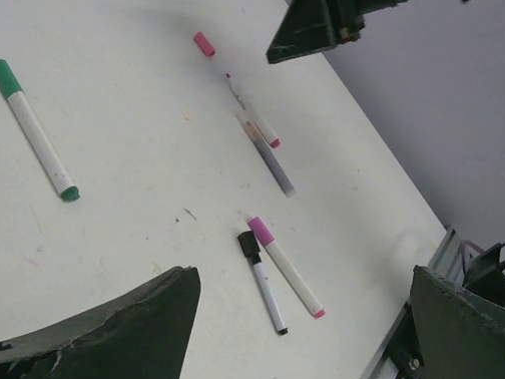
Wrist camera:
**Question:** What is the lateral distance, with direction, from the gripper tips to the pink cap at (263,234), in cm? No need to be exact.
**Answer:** 4 cm left.

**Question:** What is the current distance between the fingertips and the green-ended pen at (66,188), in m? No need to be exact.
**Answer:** ~0.22 m.

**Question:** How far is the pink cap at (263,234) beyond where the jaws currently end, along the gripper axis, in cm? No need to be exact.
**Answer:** ~17 cm.

